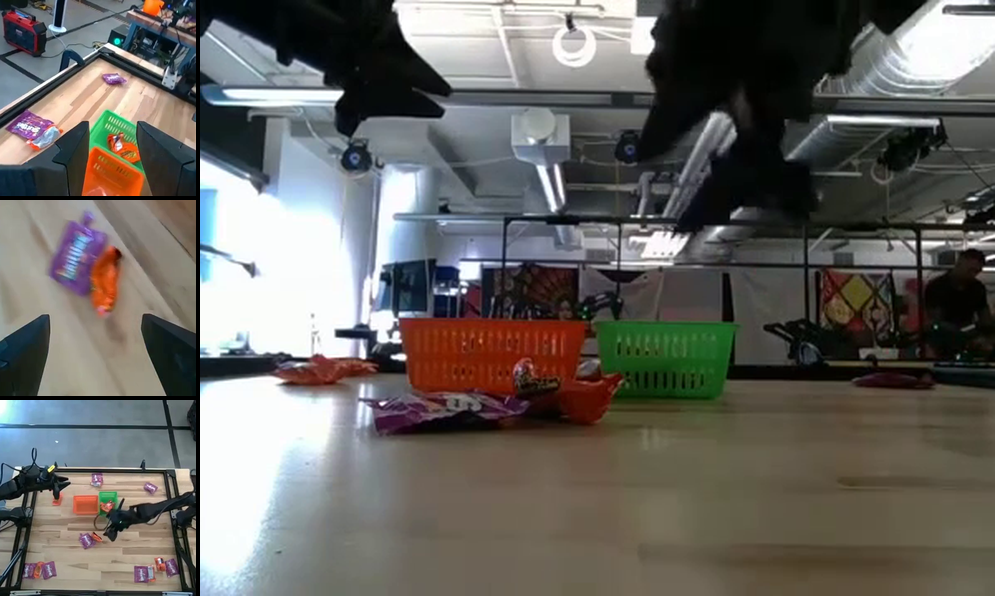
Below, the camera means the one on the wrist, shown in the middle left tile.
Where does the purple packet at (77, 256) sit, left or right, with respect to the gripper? left
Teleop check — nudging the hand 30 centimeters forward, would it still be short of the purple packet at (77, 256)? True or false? False.
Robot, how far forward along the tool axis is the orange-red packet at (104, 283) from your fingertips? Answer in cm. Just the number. 11.4
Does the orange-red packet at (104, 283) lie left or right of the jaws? right
